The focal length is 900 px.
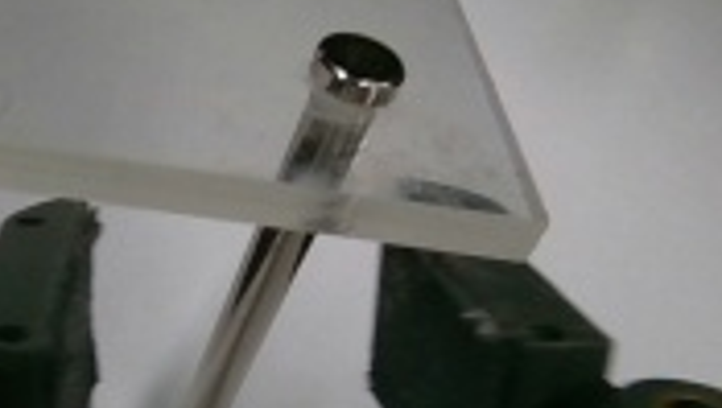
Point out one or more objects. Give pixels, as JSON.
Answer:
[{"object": "corner pin", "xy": [241, 327]}]

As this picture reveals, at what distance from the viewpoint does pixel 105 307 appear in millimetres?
133

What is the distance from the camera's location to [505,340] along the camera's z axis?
2.87 inches

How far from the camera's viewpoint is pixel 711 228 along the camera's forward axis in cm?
19.6

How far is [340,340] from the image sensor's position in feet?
0.479

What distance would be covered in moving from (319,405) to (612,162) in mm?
90

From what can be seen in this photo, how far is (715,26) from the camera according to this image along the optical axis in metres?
0.241

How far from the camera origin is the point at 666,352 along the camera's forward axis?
0.171 m

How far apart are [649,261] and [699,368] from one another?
0.073 feet

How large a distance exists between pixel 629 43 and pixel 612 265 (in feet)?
0.220

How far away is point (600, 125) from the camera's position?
0.202 m

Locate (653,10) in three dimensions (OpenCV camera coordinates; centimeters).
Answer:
(6.8, -4.6, 23.5)

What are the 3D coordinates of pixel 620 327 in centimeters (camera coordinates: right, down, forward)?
(4.5, 2.2, 17.0)

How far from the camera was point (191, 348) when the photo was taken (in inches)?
5.32

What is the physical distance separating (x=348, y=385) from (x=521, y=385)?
0.073 m
